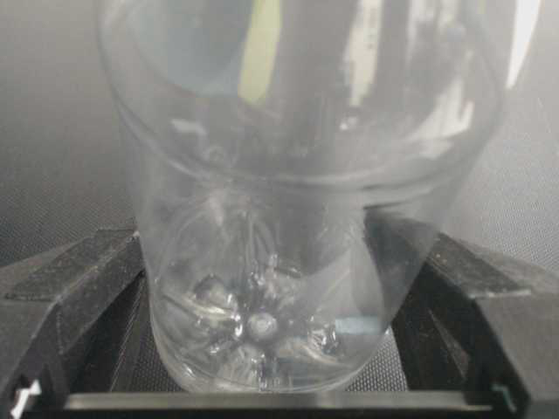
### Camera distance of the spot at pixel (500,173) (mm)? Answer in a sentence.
It's 199mm away.

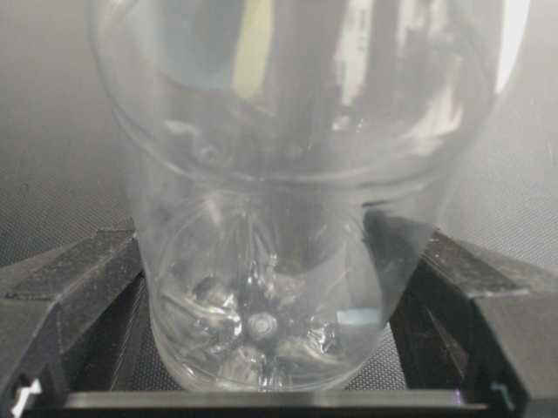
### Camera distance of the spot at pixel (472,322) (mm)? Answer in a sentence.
It's 83mm away.

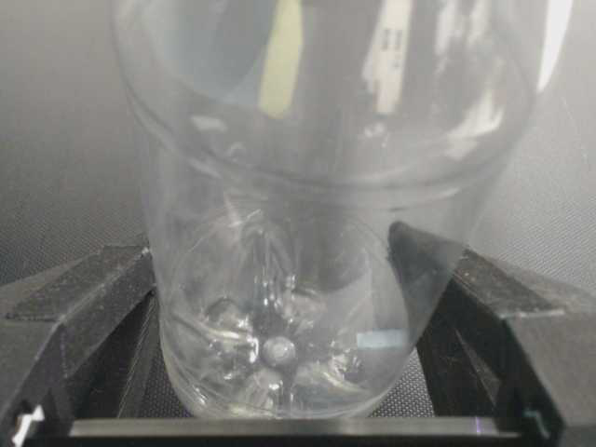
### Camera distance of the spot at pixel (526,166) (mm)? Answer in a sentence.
It's 211mm away.

